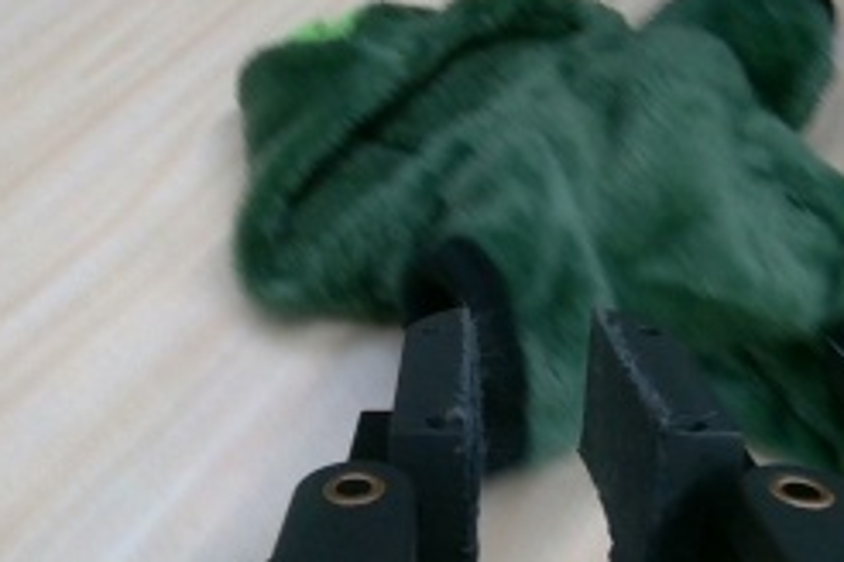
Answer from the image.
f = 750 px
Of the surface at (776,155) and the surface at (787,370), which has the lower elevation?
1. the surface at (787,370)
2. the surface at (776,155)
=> 1. the surface at (787,370)
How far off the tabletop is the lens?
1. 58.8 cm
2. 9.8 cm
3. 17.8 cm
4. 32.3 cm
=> 3. 17.8 cm
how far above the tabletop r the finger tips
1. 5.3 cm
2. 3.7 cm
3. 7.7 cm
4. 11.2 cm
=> 3. 7.7 cm
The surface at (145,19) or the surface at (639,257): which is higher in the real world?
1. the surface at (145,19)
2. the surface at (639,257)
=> 2. the surface at (639,257)
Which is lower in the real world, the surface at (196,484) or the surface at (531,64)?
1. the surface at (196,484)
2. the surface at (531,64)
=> 1. the surface at (196,484)
